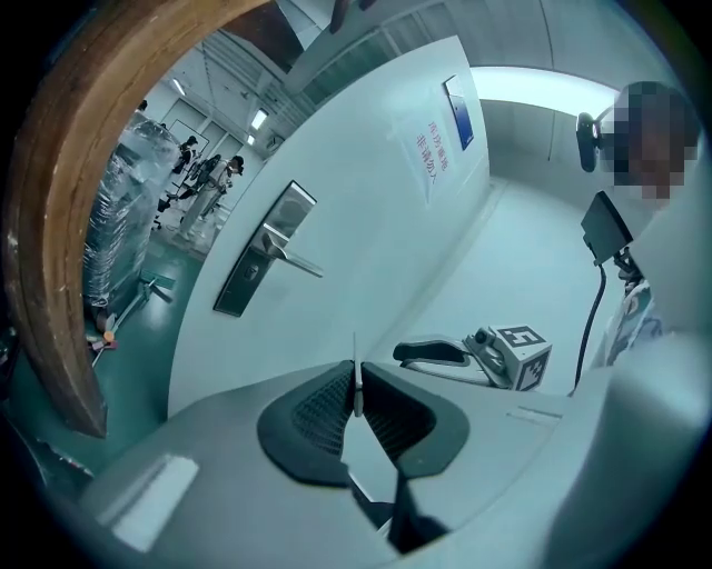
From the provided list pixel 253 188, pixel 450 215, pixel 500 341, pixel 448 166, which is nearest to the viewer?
pixel 500 341

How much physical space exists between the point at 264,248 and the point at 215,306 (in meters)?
0.179

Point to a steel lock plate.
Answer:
(264, 251)

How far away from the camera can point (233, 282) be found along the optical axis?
0.313 meters

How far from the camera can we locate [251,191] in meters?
0.258

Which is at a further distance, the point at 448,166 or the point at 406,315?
the point at 406,315

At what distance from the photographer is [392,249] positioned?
0.560 meters

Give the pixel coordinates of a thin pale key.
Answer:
[358, 373]

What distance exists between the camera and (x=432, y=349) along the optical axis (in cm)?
21.0

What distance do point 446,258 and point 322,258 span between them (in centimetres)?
72.6

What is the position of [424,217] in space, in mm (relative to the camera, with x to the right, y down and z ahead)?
(252, -240, 570)

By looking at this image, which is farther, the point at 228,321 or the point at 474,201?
the point at 474,201

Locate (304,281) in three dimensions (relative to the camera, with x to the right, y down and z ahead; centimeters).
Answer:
(-13.5, -0.2, 43.0)

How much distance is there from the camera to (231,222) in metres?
0.264

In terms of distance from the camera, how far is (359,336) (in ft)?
2.417

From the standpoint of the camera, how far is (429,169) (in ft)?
1.531

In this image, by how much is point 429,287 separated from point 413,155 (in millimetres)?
646

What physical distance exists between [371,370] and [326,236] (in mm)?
358

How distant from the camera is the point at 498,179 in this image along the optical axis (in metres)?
0.787
